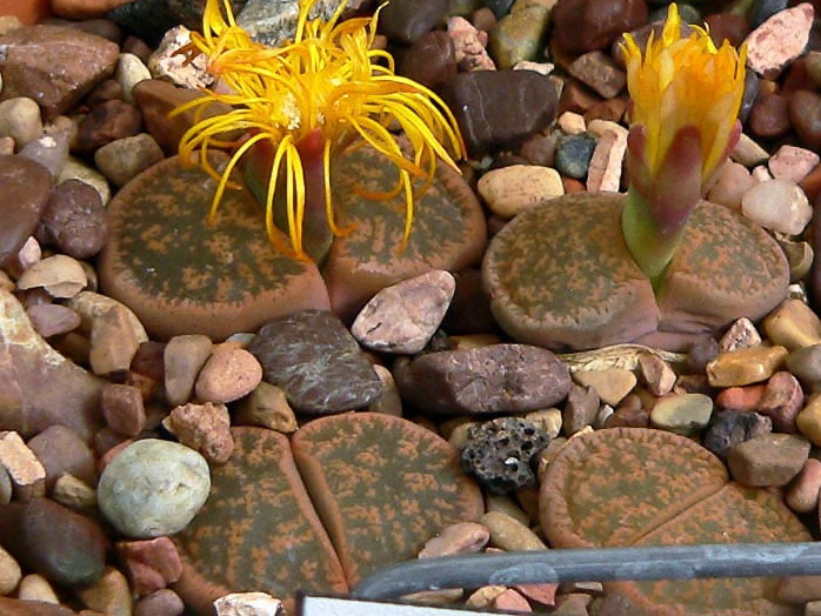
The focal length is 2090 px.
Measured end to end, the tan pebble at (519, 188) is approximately 1.0 cm.
